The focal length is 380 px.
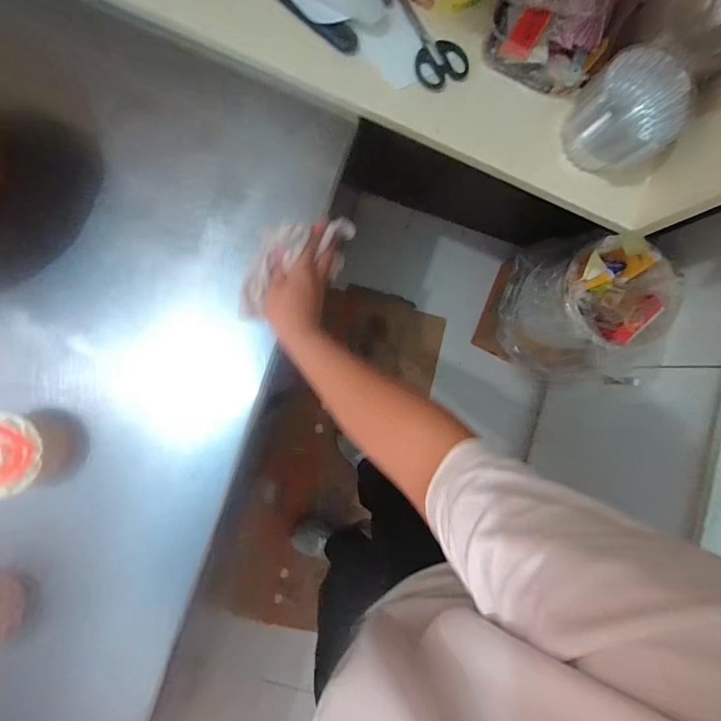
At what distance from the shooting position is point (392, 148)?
3.901 ft

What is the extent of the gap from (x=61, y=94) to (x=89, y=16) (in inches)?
5.10

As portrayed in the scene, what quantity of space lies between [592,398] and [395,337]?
58.6cm

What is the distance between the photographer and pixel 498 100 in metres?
0.777

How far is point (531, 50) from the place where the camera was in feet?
1.474

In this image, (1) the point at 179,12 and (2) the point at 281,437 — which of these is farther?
(2) the point at 281,437

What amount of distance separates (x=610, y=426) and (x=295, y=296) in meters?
0.972

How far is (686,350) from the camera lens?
808 mm

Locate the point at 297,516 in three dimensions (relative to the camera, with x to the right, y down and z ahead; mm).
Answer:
(-197, 483, 1215)

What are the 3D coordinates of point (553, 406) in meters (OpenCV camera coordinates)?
(0.610, 0.145, 1.212)

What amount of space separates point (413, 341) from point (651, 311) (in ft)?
2.041

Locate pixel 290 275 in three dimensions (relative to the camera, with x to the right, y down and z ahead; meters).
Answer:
(-0.079, -0.096, 0.427)

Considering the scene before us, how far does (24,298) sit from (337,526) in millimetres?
1061

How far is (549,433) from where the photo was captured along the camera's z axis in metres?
1.254

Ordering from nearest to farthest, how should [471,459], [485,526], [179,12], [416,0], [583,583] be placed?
[583,583], [485,526], [471,459], [416,0], [179,12]

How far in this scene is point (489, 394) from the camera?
1518mm

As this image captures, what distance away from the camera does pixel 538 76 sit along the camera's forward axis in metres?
0.461

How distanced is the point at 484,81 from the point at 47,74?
2.589 feet

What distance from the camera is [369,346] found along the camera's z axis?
126.5 centimetres

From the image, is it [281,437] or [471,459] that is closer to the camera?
[471,459]

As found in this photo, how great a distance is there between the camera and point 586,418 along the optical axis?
1.079 metres

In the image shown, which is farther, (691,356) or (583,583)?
(691,356)

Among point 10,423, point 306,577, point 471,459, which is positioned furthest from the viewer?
point 306,577
